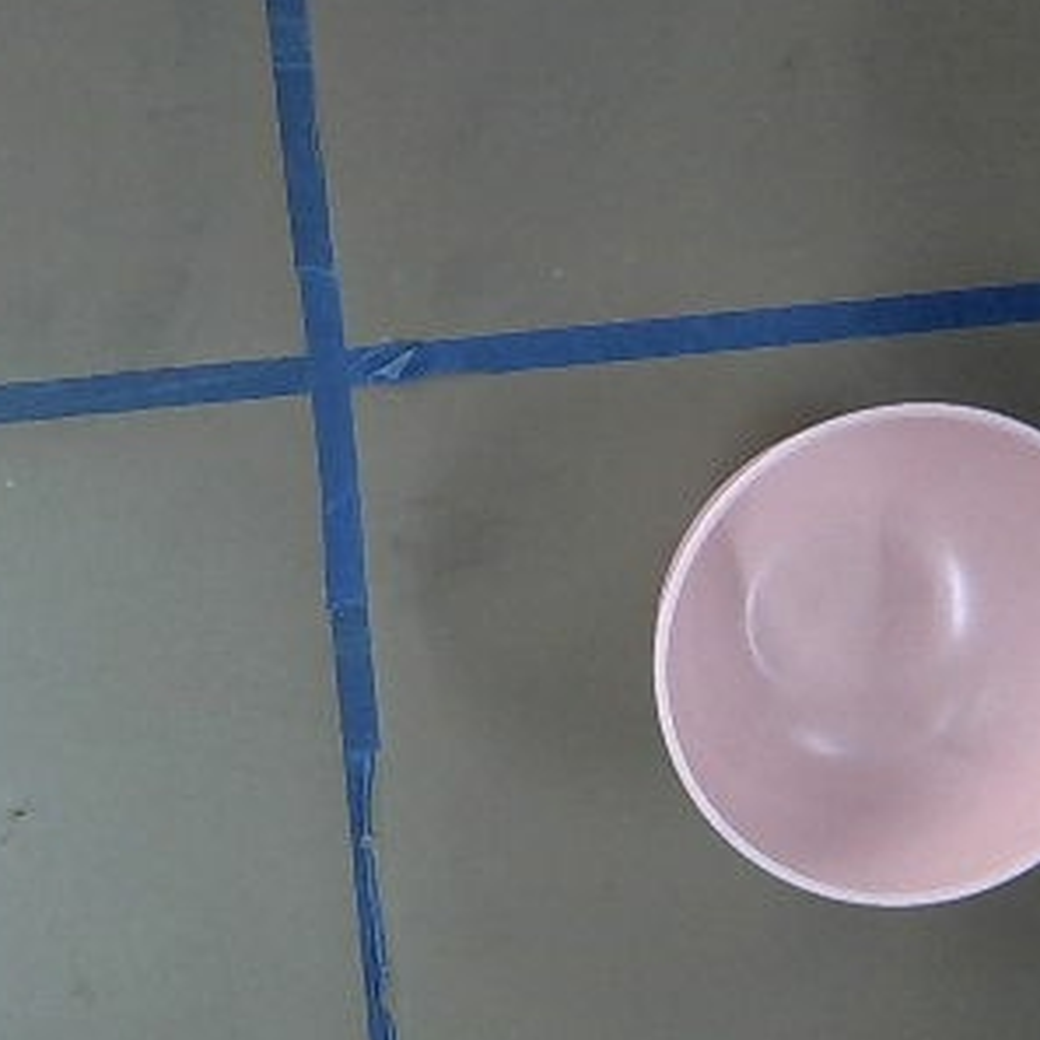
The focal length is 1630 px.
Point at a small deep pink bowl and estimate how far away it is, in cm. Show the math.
Position in the image: (908, 621)
Edge pixels: (908, 404), (908, 905)
Size in pixels = 905 - 404 = 501 px
Real size: about 12.6 cm
Distance = focal length * real size / size in pixels = 1630 * 12.6 / 501 = 41.0 cm
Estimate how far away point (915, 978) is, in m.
0.447
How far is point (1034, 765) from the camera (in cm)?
41.8
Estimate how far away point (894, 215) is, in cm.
41.4
